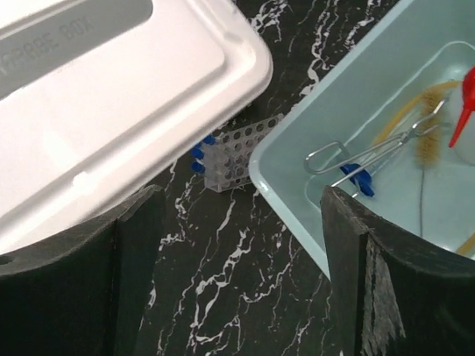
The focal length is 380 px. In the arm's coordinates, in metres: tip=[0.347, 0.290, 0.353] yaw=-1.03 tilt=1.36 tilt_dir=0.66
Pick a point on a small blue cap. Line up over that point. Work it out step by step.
Small blue cap: at (362, 178)
Spot straight below the gripper: (402, 283)
Error right in the picture ≈ -0.017 m
Error up in the picture ≈ 0.109 m
Picture right, in the arm's axes = (cos(yaw), sin(yaw)) = (cos(-1.03), sin(-1.03)) = (0.515, -0.857)
Picture up, in the arm's axes = (-sin(yaw), cos(yaw)) = (0.857, 0.515)
Move = error right * picture right + error up * picture up = -0.017 * (0.515, -0.857) + 0.109 * (0.857, 0.515) = (0.085, 0.071) m
New position = tip + move = (0.347, 0.290) + (0.085, 0.071) = (0.432, 0.361) m
Distance to move = sqrt(0.085^2 + 0.071^2) = 0.111 m
Already lined up (within 0.02 m)? 0.111 >= 0.02, so no
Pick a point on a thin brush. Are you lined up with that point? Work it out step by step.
Thin brush: at (428, 141)
Spot straight below the gripper: (402, 283)
Error right in the picture ≈ 0.059 m
Error up in the picture ≈ 0.144 m
Picture right, in the arm's axes = (cos(yaw), sin(yaw)) = (cos(-1.03), sin(-1.03)) = (0.515, -0.857)
Picture up, in the arm's axes = (-sin(yaw), cos(yaw)) = (0.857, 0.515)
Move = error right * picture right + error up * picture up = 0.059 * (0.515, -0.857) + 0.144 * (0.857, 0.515) = (0.154, 0.024) m
New position = tip + move = (0.347, 0.290) + (0.154, 0.024) = (0.501, 0.314) m
Distance to move = sqrt(0.154^2 + 0.024^2) = 0.156 m
Lined up (within 0.02 m)? 0.156 >= 0.02, so no
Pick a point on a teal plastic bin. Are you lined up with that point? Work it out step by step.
Teal plastic bin: at (472, 17)
Spot straight below the gripper: (402, 283)
Error right in the picture ≈ 0.129 m
Error up in the picture ≈ 0.241 m
Picture right, in the arm's axes = (cos(yaw), sin(yaw)) = (cos(-1.03), sin(-1.03)) = (0.515, -0.857)
Picture up, in the arm's axes = (-sin(yaw), cos(yaw)) = (0.857, 0.515)
Move = error right * picture right + error up * picture up = 0.129 * (0.515, -0.857) + 0.241 * (0.857, 0.515) = (0.273, 0.014) m
New position = tip + move = (0.347, 0.290) + (0.273, 0.014) = (0.620, 0.304) m
Distance to move = sqrt(0.273^2 + 0.014^2) = 0.273 m
Lined up (within 0.02 m)? 0.273 >= 0.02, so no
